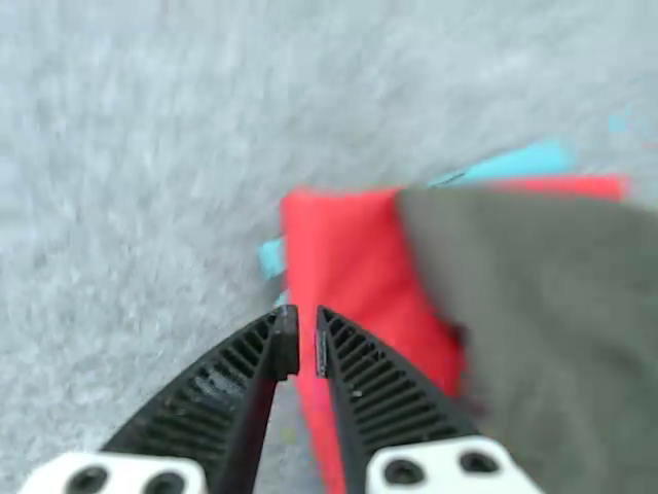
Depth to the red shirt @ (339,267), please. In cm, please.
17.9 centimeters
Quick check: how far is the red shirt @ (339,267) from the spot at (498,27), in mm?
195 millimeters
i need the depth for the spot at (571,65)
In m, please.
0.291 meters
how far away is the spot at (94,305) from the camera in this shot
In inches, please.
6.9 inches
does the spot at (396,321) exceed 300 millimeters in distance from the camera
nope
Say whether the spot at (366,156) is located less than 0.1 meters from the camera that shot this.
nope
